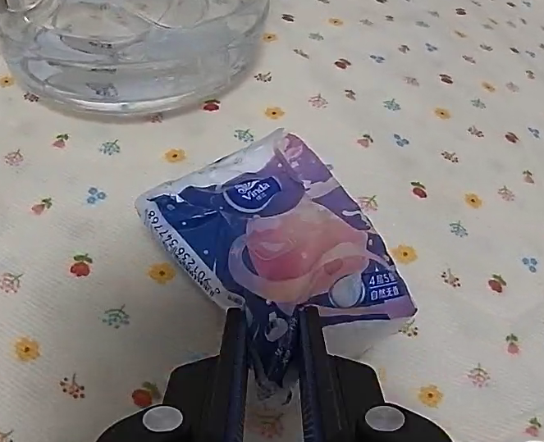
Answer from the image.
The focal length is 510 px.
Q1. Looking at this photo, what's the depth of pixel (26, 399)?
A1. around 0.119 metres

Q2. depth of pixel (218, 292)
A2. around 0.123 metres

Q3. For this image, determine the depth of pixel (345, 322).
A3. around 0.129 metres

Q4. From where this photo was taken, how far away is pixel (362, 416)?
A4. around 0.080 metres

